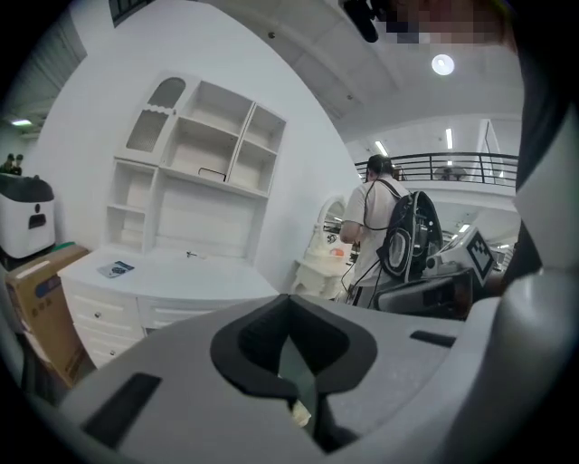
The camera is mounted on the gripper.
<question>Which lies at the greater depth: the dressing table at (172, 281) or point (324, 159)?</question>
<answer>Point (324, 159)</answer>
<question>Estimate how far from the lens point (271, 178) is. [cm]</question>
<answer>Around 89.1 centimeters</answer>
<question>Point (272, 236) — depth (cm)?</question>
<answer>Around 121.6 centimeters</answer>
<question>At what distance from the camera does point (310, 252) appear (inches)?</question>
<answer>Around 56.5 inches</answer>
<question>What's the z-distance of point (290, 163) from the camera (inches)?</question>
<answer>Around 47.5 inches</answer>
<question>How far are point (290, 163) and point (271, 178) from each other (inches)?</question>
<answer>Around 17.2 inches</answer>
